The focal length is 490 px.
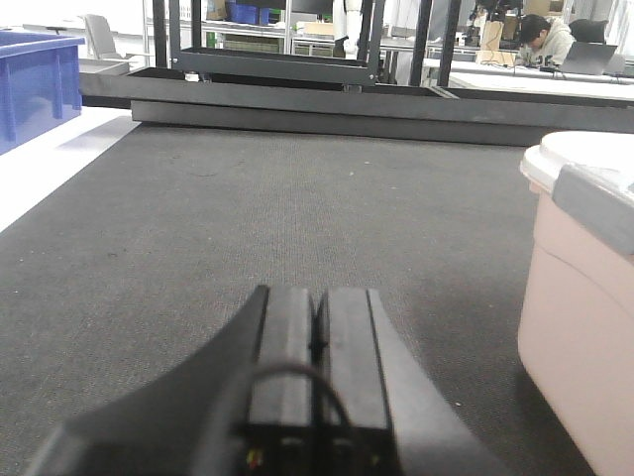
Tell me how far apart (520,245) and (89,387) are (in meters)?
0.447

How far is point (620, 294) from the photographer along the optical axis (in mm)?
233

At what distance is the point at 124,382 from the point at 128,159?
53.6 cm

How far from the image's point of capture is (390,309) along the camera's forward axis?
0.410m

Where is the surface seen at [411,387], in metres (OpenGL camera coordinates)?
(0.019, -0.030, -0.086)

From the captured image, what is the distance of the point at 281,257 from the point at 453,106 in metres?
0.624

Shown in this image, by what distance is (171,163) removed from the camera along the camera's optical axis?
0.764m

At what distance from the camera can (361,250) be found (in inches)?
20.08

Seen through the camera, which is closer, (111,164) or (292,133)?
(111,164)

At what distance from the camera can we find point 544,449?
281mm

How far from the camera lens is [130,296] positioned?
0.404 meters

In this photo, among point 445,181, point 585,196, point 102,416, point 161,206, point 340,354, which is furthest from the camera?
point 445,181

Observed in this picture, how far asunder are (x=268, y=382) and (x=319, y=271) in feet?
1.251

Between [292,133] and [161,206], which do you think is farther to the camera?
[292,133]

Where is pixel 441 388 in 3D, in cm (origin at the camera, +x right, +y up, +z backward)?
(9.0, -11.4, -32.7)

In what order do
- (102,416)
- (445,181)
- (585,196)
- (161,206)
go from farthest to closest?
(445,181), (161,206), (585,196), (102,416)

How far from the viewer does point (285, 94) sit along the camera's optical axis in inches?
36.24

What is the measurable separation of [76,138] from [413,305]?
0.731m

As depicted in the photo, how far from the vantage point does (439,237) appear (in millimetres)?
552

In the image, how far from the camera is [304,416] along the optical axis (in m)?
0.077

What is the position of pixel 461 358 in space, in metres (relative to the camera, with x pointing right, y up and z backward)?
(0.113, -0.103, -0.356)

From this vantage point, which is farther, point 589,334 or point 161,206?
point 161,206

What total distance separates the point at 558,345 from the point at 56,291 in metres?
0.373
